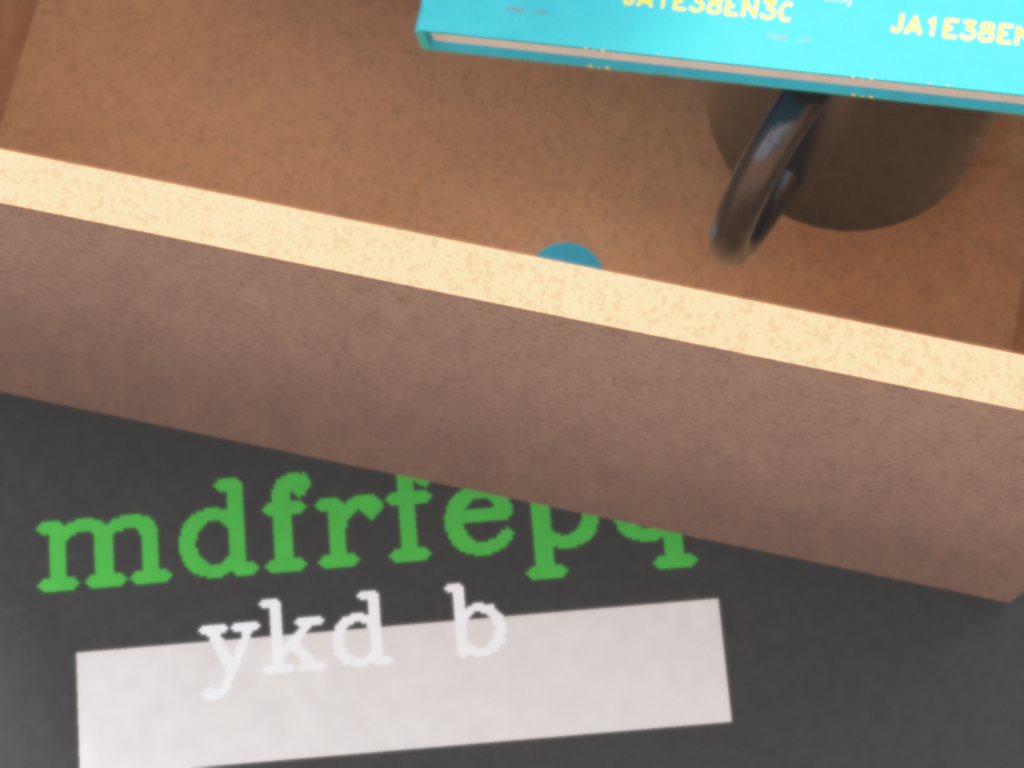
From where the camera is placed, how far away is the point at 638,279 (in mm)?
405

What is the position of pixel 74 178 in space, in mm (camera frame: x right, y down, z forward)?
(-83, -39, 412)

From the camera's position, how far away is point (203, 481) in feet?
1.87

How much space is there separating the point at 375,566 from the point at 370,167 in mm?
109

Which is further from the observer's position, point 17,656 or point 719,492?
point 17,656

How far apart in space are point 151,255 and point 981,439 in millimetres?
165

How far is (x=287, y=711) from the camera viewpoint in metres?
0.55

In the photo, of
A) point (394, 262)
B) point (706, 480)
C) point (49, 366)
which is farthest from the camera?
point (49, 366)

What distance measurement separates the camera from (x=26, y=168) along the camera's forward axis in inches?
16.23

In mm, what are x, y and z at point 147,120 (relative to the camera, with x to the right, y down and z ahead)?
(-100, -72, 594)

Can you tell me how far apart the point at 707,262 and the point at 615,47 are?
117mm

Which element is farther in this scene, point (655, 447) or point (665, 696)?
point (665, 696)

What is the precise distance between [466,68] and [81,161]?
0.354 feet

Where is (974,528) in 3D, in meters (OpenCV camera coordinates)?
(0.105, 0.033, 0.492)

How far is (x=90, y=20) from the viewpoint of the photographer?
1.975ft

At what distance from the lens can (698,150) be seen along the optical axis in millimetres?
590

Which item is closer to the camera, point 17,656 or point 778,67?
point 778,67

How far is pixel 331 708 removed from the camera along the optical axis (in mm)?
554

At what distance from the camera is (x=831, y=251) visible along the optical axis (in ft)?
1.91

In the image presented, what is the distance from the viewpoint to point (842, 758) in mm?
549

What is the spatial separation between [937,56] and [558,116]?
0.15 meters

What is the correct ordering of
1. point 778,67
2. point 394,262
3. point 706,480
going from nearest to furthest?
point 394,262 → point 778,67 → point 706,480

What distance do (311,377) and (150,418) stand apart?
0.09m
